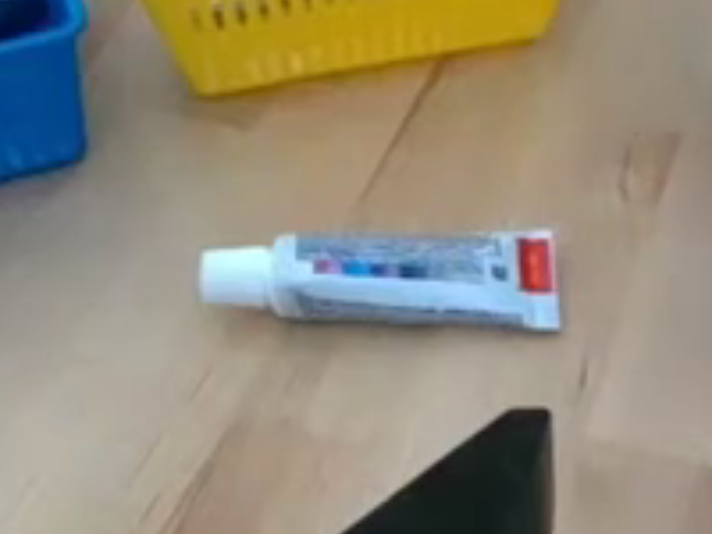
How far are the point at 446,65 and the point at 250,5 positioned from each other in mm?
75

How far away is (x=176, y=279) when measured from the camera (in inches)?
14.33

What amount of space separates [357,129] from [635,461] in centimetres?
15.6

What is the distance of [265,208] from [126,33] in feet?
0.354

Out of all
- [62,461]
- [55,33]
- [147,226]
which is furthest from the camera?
[147,226]

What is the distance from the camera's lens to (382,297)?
1.087 feet

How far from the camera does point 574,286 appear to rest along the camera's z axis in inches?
13.55

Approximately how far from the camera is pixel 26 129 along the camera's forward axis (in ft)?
1.250

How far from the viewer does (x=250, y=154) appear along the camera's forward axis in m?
0.398

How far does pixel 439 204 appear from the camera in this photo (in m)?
0.372

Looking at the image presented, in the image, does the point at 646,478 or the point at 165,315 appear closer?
the point at 646,478

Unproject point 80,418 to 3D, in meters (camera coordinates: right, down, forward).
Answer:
(-0.071, 0.041, 0.335)

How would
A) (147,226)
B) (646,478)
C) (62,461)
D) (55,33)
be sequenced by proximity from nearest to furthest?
1. (646,478)
2. (62,461)
3. (55,33)
4. (147,226)

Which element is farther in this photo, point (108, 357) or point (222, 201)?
point (222, 201)

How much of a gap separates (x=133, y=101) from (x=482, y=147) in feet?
0.400

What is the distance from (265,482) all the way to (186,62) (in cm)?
15.1

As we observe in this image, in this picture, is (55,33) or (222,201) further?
(222,201)

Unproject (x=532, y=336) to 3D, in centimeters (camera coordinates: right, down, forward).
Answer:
(5.2, 2.0, 33.4)

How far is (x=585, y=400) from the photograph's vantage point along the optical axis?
0.316 metres

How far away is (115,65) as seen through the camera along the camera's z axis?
0.435 m

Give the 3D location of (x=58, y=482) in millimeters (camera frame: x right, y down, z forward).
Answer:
(-74, 56, 322)

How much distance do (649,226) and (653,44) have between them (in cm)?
9.3

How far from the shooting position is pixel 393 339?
0.339 m
